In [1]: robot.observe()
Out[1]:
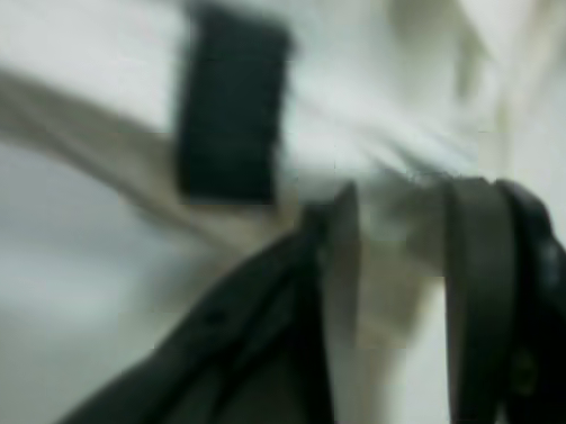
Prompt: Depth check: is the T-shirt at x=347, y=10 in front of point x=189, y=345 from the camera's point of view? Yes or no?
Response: no

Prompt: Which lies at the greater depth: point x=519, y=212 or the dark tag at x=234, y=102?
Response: the dark tag at x=234, y=102

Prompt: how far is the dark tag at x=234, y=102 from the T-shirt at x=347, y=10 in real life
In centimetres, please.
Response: 2.9 centimeters

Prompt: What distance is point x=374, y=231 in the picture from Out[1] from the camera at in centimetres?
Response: 12.3 centimeters

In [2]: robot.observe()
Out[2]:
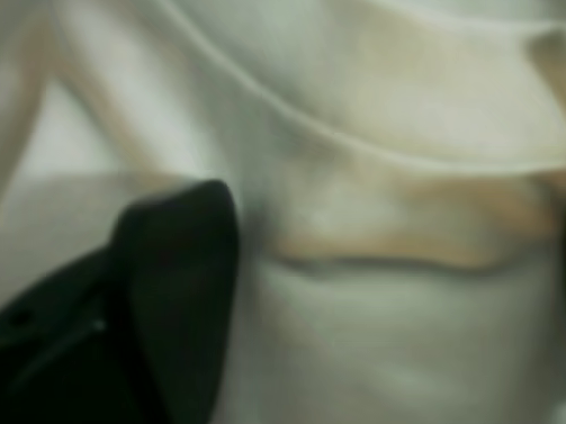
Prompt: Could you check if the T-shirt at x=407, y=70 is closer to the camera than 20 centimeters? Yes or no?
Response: yes

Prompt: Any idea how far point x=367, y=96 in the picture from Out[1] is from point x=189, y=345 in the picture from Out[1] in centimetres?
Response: 6.5 centimeters

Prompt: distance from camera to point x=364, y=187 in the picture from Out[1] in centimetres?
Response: 12.2 centimeters

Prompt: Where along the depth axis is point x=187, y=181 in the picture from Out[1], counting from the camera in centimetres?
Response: 13.0 centimeters

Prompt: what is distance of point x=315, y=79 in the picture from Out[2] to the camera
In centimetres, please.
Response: 11.5 centimeters

